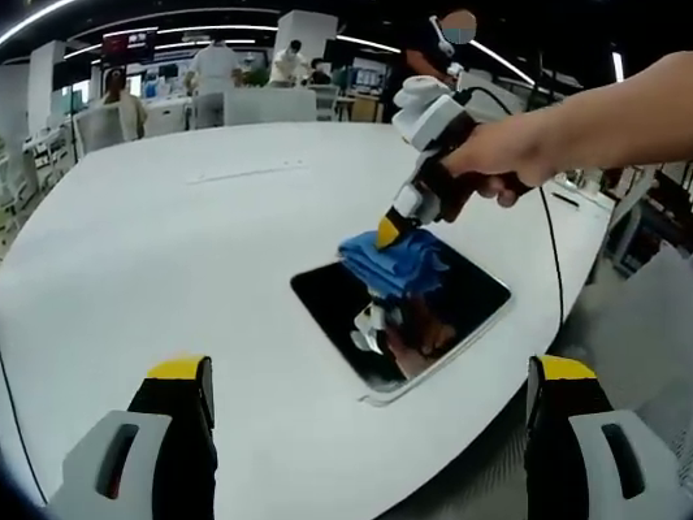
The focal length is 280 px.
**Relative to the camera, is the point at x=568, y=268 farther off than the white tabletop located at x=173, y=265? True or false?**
true

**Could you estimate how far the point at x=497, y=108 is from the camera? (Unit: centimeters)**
125.7 cm

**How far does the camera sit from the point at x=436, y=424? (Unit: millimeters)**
185 mm

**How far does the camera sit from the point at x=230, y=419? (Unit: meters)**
0.174 m

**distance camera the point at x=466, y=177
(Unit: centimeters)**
24.2 cm

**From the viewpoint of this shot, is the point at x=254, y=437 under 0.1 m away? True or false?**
false

